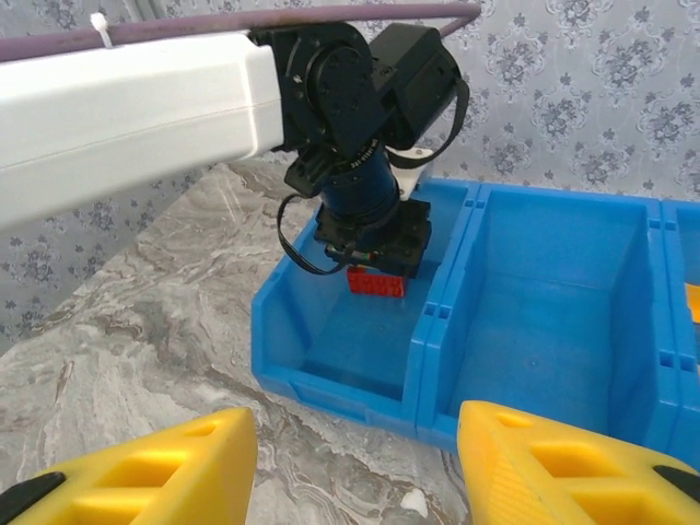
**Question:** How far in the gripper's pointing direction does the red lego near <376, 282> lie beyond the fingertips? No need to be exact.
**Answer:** roughly 350 mm

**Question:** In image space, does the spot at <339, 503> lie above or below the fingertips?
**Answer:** below

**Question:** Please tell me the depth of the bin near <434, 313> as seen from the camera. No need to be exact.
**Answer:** roughly 321 mm

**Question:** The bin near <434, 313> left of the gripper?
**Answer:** no

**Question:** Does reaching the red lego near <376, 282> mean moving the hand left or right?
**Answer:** right

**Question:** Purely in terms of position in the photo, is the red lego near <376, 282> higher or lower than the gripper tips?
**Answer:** higher

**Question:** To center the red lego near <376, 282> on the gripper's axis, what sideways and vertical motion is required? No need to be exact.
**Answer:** 28 mm to the right, 150 mm down

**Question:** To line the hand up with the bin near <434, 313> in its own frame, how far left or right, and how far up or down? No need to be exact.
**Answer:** 62 mm to the right, 99 mm down

